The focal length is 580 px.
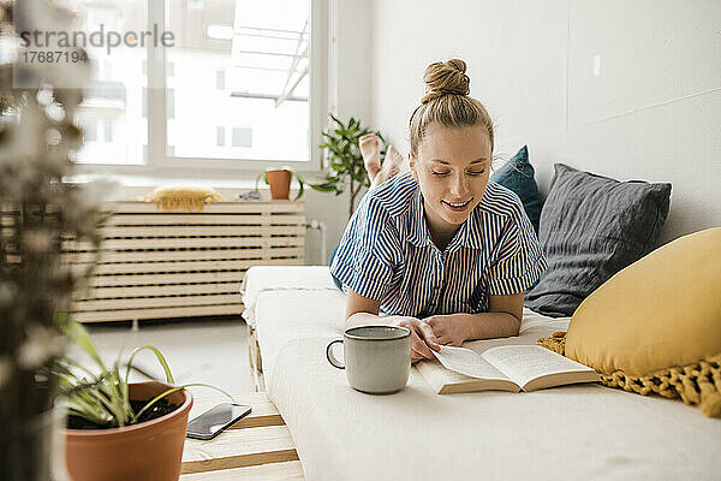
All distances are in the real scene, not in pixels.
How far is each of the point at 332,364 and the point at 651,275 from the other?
1.95 ft

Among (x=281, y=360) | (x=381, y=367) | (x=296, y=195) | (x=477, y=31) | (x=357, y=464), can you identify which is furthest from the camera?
(x=296, y=195)

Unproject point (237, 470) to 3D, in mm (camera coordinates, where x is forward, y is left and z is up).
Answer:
(878, 187, -348)

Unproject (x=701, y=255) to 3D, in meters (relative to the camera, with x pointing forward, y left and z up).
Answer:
(0.98, -0.57, -0.03)

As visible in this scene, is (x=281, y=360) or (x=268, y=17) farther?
(x=268, y=17)

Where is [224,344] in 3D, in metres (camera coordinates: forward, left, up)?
(3.04, 0.72, -0.55)

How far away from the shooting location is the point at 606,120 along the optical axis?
1.76 metres

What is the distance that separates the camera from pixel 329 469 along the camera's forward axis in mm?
754

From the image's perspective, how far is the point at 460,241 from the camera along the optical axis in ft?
4.42

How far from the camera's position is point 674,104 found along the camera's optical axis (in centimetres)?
148

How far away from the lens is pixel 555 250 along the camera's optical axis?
170 centimetres

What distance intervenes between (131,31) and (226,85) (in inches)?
27.3

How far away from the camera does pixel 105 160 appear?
12.6ft

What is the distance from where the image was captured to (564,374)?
96 centimetres

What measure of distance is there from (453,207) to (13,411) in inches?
39.2

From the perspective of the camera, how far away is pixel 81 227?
0.37 m

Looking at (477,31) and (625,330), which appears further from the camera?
(477,31)

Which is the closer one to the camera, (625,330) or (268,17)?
(625,330)

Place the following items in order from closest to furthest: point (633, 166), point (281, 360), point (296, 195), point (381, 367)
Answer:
point (381, 367), point (281, 360), point (633, 166), point (296, 195)

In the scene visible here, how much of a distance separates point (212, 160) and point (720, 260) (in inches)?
139

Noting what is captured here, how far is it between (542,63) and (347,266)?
1.20 m

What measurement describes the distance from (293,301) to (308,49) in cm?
287

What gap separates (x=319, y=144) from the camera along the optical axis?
433cm
